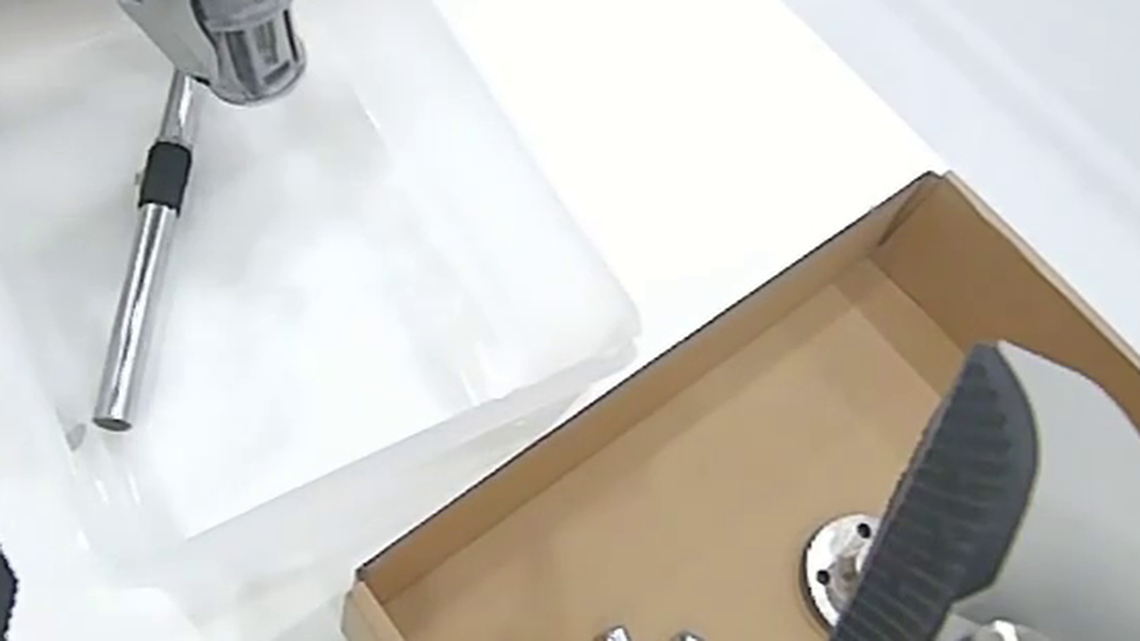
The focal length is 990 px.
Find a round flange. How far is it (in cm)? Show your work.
Pixel: (828, 545)
Endpoints: (815, 610), (849, 513)
Apparent size = sqrt((849 - 815)^2 + (610 - 513)^2) = 103 px
Real size ≈ 4.2 cm
Depth = focal length * real size / apparent size = 990 * 4.2 / 103 = 40.4 cm
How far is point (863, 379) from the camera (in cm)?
44.2
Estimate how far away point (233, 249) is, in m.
0.435
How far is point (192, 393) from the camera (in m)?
0.404
